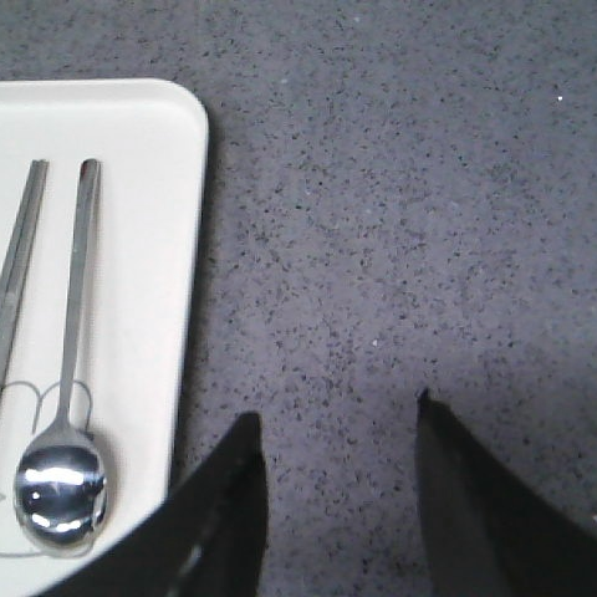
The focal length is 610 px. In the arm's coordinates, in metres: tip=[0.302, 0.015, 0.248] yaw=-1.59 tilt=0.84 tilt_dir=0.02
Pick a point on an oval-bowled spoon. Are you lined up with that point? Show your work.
Oval-bowled spoon: pixel (61, 475)
Going straight down, the gripper lands at: (362, 531)
Error right in the picture ~ -0.116 m
Error up in the picture ~ 0.023 m
Picture right, in the arm's axes = (cos(yaw), sin(yaw)) = (cos(-1.59), sin(-1.59)) = (-0.019, -1.000)
Picture up, in the arm's axes = (-sin(yaw), cos(yaw)) = (1.000, -0.019)
Move = error right * picture right + error up * picture up = -0.116 * (-0.019, -1.000) + 0.023 * (1.000, -0.019) = (0.025, 0.116) m
Goal = tip + move = (0.302, 0.015) + (0.025, 0.116) = (0.327, 0.131) m
Distance to move = sqrt(0.025**2 + 0.116**2) = 0.119 m
Lined up (within 0.02 m)? 0.119 >= 0.02, so no
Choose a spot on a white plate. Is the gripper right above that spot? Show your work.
White plate: pixel (147, 129)
Going straight down, the gripper lands at: (362, 531)
Error right in the picture ~ -0.104 m
Error up in the picture ~ 0.196 m
Picture right, in the arm's axes = (cos(yaw), sin(yaw)) = (cos(-1.59), sin(-1.59)) = (-0.019, -1.000)
Picture up, in the arm's axes = (-sin(yaw), cos(yaw)) = (1.000, -0.019)
Move = error right * picture right + error up * picture up = -0.104 * (-0.019, -1.000) + 0.196 * (1.000, -0.019) = (0.198, 0.100) m
Goal = tip + move = (0.302, 0.015) + (0.198, 0.100) = (0.500, 0.115) m
Distance to move = sqrt(0.198**2 + 0.100**2) = 0.222 m
Lined up (within 0.02 m)? 0.222 >= 0.02, so no
